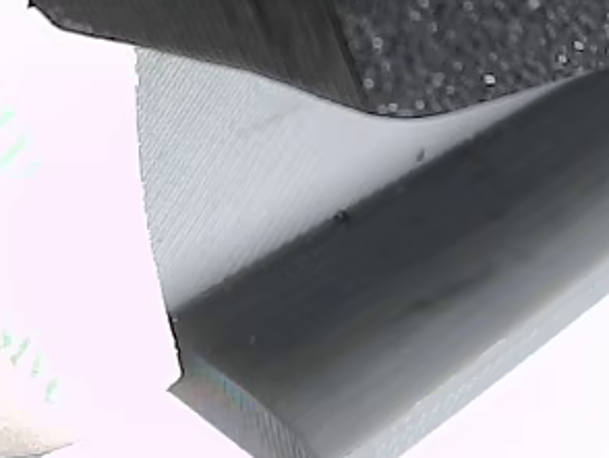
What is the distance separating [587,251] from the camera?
0.476 ft

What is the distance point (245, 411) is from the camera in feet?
0.409

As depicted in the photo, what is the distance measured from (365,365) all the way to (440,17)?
61mm

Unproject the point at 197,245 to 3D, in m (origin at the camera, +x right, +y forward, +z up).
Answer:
(-0.009, 0.127, -0.001)

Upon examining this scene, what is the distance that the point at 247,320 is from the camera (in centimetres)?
13.0

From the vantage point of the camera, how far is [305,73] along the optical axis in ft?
0.247

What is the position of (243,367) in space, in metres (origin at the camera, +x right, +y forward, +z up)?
(-0.005, 0.125, -0.012)

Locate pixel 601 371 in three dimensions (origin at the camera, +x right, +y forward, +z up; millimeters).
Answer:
(81, 377, -38)

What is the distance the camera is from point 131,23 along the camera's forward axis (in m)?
0.077

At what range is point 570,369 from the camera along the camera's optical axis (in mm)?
357

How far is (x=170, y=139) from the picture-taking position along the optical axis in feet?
0.385

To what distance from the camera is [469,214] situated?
0.145m

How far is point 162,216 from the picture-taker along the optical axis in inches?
4.79

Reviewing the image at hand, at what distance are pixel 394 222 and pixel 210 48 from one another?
0.068 m
